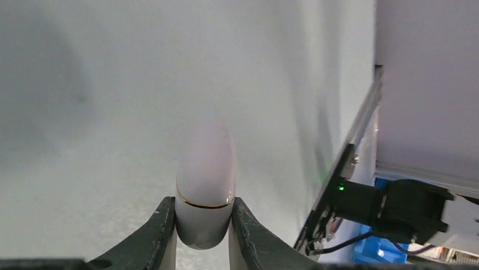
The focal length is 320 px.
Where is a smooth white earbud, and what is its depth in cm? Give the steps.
Pixel: (208, 162)
Endpoints: (176, 181), (234, 185)
Apparent span = √((234 - 176)² + (185 - 181)²) = 58 px
True span ≈ 2.2 cm
Distance from the camera = focal length · true span / apparent span = 320 · 2.2 / 58 = 12.1 cm
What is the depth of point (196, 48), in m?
0.201
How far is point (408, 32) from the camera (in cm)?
57.6
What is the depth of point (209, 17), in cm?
20.4
